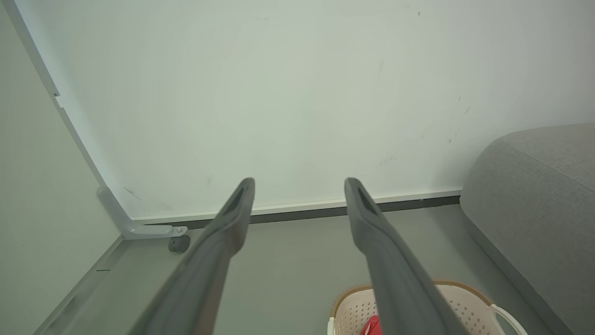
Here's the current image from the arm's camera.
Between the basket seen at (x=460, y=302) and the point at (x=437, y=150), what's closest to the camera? The basket seen at (x=460, y=302)
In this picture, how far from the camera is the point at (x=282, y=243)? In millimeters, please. Approximately 719 millimeters
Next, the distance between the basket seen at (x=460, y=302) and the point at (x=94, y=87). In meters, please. Approximately 0.987 meters
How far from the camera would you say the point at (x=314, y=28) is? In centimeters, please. Approximately 51.9 centimeters
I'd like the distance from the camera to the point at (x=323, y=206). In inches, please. Approximately 29.9 inches
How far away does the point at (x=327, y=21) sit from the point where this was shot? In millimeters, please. Approximately 513 millimeters
